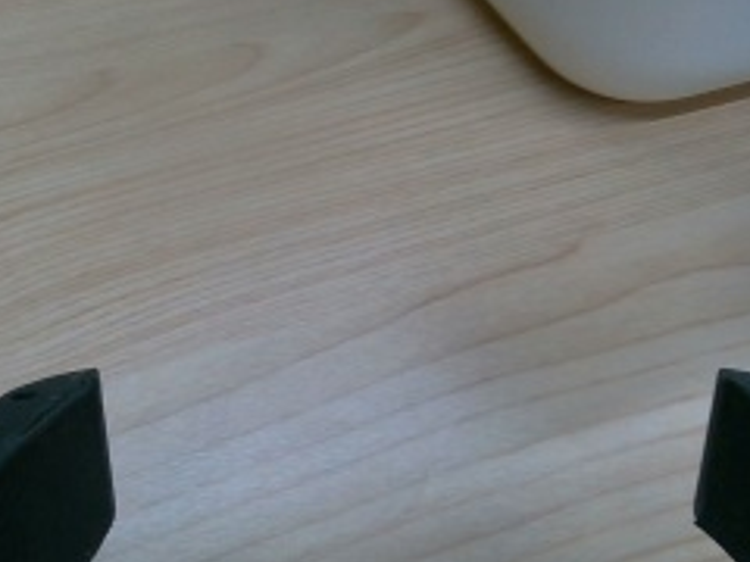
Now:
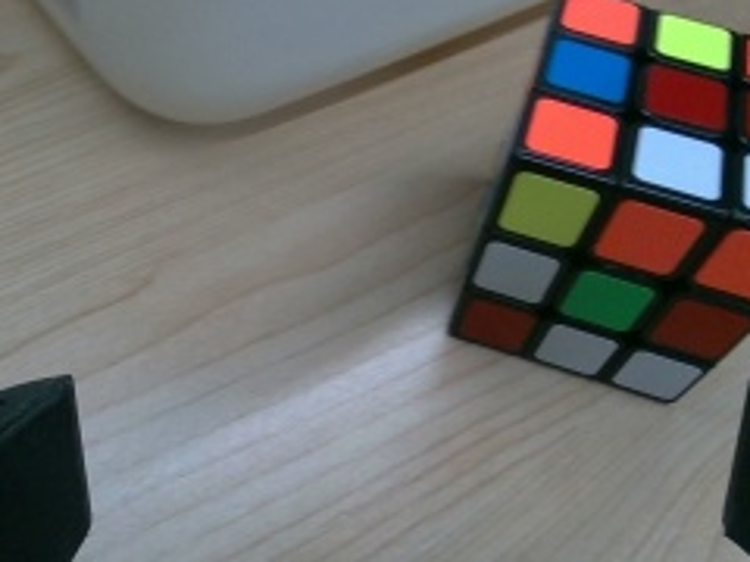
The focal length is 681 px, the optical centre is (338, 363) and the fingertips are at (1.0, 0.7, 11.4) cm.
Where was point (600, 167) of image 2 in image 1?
out of view
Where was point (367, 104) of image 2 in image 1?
out of view
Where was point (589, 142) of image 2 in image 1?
out of view
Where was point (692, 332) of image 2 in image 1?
out of view
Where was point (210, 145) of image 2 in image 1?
[623, 122]
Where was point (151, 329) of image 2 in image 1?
[582, 295]
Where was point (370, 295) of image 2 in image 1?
out of view
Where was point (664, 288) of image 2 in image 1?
out of view
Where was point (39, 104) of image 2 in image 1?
[452, 61]
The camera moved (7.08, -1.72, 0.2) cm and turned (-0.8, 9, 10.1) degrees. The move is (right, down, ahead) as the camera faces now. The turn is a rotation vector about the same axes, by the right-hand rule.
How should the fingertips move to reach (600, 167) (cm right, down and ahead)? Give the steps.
Match in image 1: out of view, so can't triangulate
Estimated depth ≈ 11.5 cm
Right of the camera = (x - centre x) * depth / focal length = (600 - 338) * 11.5 / 681 = 4.4 cm
Down from the camera = (y - centre y) * depth / focal length = (167 - 363) * 11.5 / 681 = -3.3 cm
From the fingertips = (right, down, depth) - fingertips = (4.4, -3.3, 11.5) - (1.0, 0.7, 11.4) = (3.4, -4.0, 0.1) cm
Between the fingers? no
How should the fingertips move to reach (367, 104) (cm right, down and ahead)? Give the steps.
Match in image 1: out of view, so can't triangulate
Estimated depth ≈ 20.3 cm
Right of the camera = (x - centre x) * depth / focal length = (367 - 338) * 20.3 / 681 = 0.9 cm
Down from the camera = (y - centre y) * depth / focal length = (104 - 363) * 20.3 / 681 = -7.7 cm
From the fingertips = (right, down, depth) - fingertips = (0.9, -7.7, 20.3) - (1.0, 0.7, 11.4) = (-0.1, -8.4, 8.9) cm
Between the fingers? no
